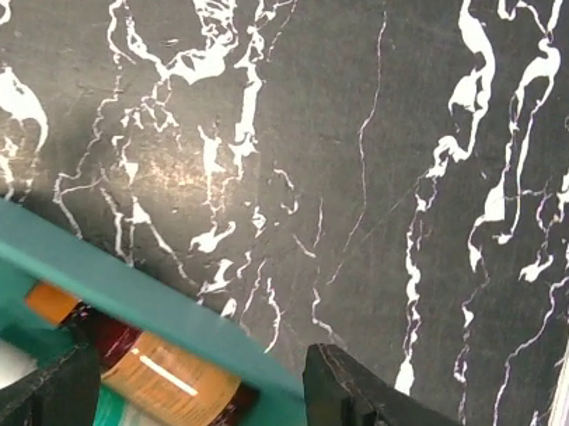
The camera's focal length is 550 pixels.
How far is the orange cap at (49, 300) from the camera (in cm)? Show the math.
True size ≈ 1.7 cm
Opposite edges: (32, 289), (68, 313)
Size in pixels = √((68 - 32)² + (313 - 289)²) = 43 px
Distance = focal length × true size / size in pixels = 550 × 1.7 / 43 = 21.7 cm
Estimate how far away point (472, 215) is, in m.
0.293
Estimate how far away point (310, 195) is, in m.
0.267
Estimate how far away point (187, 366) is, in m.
0.221
